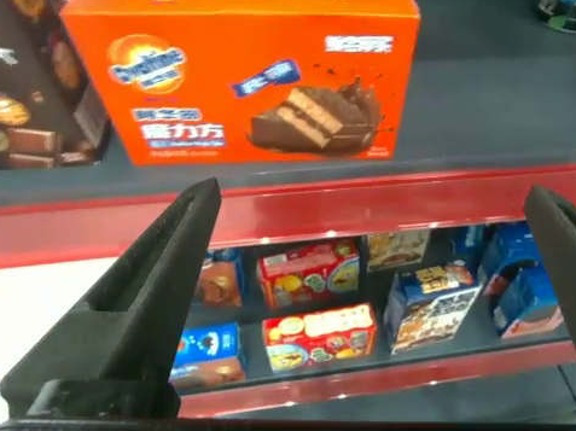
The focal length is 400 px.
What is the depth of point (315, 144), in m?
0.23
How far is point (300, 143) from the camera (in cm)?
23.1
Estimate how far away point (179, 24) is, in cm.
17.8
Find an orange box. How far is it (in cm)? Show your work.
Position in the image: (238, 75)
Opposite edges: (93, 80), (407, 80)
Size in the image = 407 - 93 = 314 px
Real size ≈ 15.8 cm
Depth = focal length × real size / size in the image = 400 × 15.8 / 314 = 20.1 cm
